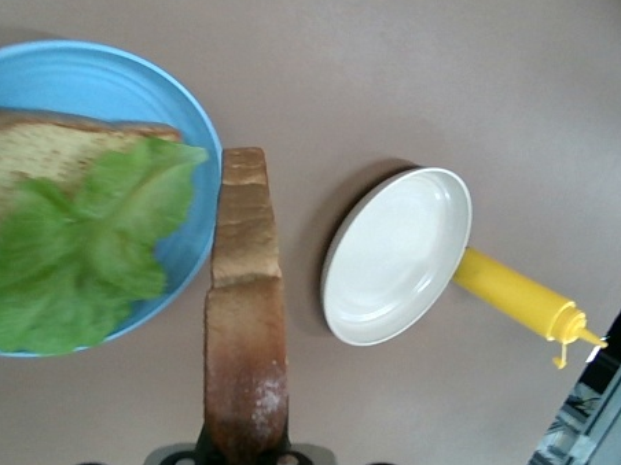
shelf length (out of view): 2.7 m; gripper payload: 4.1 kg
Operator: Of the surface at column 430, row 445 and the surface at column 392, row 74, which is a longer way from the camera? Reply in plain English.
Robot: Measured from the camera, the farther of the surface at column 430, row 445 and the surface at column 392, row 74 is the surface at column 430, row 445.
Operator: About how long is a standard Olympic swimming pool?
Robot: About 50 meters
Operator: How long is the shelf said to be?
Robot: The shelf is given as 2.7 m long.
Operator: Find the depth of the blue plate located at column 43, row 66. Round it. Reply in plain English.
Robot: The z-distance from the camera to the blue plate located at column 43, row 66 is 11 inches.
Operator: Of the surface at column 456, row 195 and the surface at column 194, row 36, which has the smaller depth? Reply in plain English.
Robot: Looking at the surface at column 456, row 195 and the surface at column 194, row 36, what sits nearer the lens is the surface at column 194, row 36.
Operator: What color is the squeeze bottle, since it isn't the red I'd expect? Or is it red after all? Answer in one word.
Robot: Yellow
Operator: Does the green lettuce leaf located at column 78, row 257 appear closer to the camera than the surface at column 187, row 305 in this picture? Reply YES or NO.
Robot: YES
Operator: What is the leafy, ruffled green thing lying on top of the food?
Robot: It looks like a lettuce leaf.
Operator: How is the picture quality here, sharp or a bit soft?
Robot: The picture is a bit soft and grainy, though the main objects are easy to make out.
